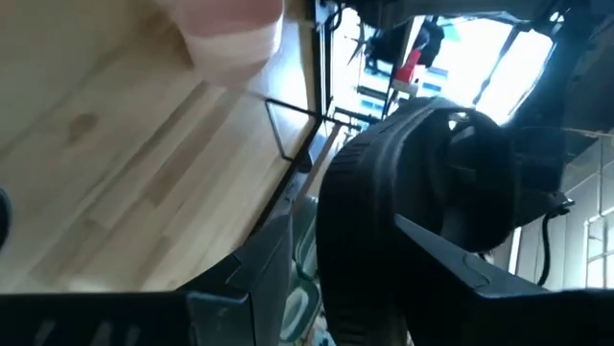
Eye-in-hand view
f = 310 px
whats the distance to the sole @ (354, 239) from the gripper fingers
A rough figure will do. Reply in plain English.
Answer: Close to 2 cm.
